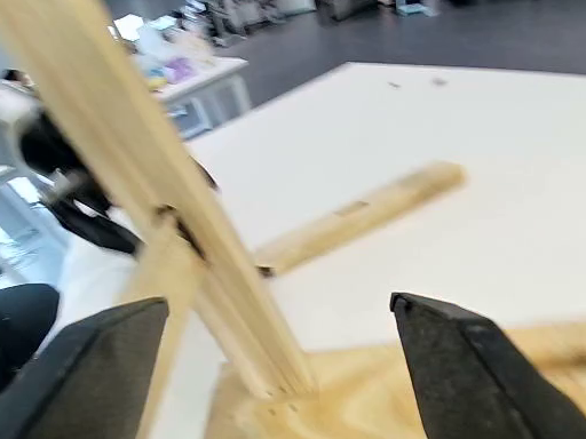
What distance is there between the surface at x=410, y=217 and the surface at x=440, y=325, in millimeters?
251
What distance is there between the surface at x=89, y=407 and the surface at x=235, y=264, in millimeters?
109
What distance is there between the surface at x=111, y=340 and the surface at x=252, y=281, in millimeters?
106
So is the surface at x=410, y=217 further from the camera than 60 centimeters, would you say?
Nope
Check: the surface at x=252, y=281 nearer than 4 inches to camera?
Nope
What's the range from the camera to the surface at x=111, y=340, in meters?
0.068
